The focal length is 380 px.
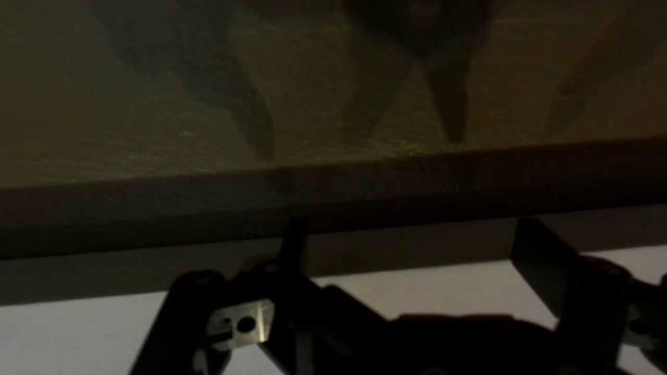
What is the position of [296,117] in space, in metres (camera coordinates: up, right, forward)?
(0.032, -0.017, 0.170)

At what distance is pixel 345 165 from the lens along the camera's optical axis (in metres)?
0.181

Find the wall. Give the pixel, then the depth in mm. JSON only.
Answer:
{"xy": [313, 114], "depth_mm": 170}

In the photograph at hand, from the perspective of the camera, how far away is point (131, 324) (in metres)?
0.160

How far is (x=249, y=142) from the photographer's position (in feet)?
0.568

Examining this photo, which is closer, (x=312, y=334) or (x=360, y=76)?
(x=312, y=334)

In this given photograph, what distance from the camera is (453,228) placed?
188mm

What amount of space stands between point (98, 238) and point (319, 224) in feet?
0.356

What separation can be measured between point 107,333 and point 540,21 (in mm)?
224

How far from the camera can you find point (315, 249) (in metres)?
0.177

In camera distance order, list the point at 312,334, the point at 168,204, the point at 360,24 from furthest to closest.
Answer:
the point at 168,204
the point at 360,24
the point at 312,334

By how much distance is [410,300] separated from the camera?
0.167m

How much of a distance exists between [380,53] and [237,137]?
7.3 cm

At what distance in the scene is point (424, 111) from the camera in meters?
0.173

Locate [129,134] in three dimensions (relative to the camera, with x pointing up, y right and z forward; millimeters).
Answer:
(24, -90, 168)

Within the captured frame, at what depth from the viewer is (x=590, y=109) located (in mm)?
178

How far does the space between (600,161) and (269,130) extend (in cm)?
16.3
